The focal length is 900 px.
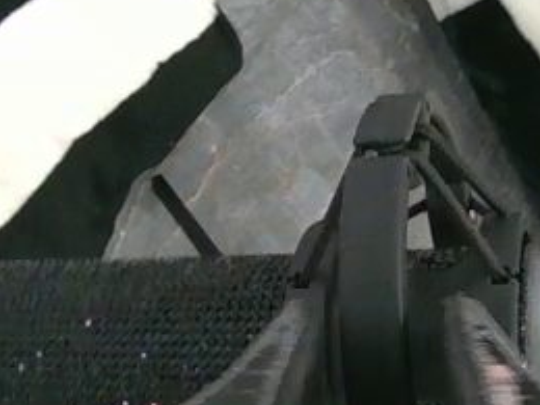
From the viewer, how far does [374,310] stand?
13.3 cm

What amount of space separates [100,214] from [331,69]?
0.16 meters

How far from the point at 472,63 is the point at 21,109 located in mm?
237

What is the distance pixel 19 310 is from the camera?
201mm

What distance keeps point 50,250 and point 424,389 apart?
0.25 metres

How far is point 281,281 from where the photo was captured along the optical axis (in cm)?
18.4

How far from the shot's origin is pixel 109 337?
19.1 cm

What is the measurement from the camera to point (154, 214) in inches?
16.47

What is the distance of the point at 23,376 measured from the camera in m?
0.20

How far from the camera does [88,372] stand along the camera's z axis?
0.630 feet

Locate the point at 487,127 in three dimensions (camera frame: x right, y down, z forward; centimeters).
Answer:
(13.2, -4.5, 53.1)

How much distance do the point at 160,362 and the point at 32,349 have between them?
3.0 centimetres

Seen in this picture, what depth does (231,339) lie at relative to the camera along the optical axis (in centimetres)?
18.1

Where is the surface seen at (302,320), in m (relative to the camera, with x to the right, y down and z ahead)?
(0.005, 0.017, 0.130)

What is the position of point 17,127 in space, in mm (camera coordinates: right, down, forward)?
(-95, -28, 358)

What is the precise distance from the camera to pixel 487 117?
533 millimetres
